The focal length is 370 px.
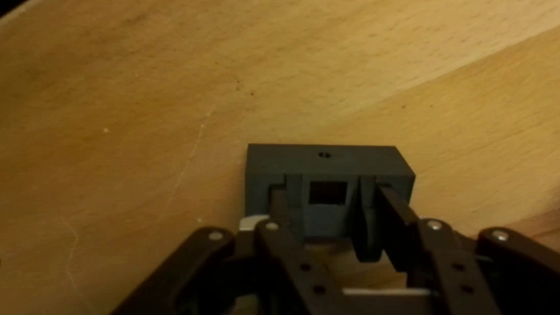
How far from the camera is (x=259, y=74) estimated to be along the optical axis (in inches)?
7.22

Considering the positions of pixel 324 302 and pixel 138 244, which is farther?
pixel 138 244

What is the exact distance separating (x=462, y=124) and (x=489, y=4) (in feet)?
0.18

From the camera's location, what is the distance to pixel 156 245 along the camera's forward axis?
0.23 meters

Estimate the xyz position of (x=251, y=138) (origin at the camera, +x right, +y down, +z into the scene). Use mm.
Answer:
(-15, -10, 198)

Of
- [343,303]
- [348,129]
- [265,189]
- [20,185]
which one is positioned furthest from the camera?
[20,185]

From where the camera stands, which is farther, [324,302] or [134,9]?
[134,9]

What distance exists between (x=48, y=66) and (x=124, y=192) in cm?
7.8

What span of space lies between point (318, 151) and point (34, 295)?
0.730 feet

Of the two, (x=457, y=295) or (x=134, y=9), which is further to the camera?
(x=134, y=9)

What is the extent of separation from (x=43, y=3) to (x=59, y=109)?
0.05 metres

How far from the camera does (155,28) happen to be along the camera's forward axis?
0.18 metres

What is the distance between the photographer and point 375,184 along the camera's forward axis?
0.17m

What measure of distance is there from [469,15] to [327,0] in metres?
0.06

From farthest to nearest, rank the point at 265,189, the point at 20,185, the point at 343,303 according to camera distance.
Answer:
1. the point at 20,185
2. the point at 265,189
3. the point at 343,303

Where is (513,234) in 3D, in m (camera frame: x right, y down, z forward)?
(0.073, 0.024, 0.121)

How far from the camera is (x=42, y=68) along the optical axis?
0.18m

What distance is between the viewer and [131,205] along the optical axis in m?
0.22

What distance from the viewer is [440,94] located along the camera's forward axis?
185 mm

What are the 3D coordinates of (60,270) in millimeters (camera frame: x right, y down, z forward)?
(-145, 75, 242)

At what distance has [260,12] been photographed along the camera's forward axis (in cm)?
17.1

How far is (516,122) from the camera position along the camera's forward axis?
190mm
